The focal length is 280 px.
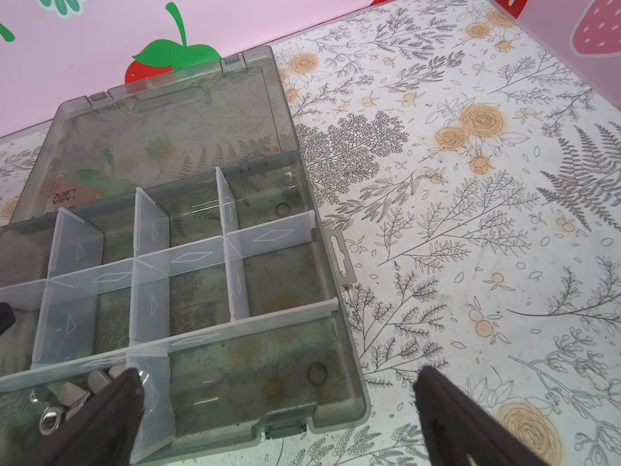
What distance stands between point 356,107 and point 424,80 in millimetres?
86

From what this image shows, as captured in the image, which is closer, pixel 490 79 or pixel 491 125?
pixel 491 125

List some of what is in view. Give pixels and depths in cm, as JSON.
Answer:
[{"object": "silver nuts", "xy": [66, 396], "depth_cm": 20.8}]

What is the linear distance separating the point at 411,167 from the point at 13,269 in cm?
40.1

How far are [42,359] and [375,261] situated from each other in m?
0.269

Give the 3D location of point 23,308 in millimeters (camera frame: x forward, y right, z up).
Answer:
(237, -272, -67)

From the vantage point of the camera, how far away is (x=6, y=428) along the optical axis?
0.213 metres

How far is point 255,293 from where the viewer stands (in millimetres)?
251

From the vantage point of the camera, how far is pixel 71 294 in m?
0.220

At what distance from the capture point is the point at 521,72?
339 mm

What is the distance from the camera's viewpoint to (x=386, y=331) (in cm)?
23.7

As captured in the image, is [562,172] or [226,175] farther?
[562,172]

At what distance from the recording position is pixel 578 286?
246mm

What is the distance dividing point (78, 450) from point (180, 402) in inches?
7.20

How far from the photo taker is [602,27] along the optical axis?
35.3cm

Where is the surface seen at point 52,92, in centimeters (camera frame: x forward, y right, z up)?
(35.0, -36.3, 18.5)

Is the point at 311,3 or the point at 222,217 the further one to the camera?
the point at 311,3

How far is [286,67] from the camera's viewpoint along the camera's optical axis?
367 mm
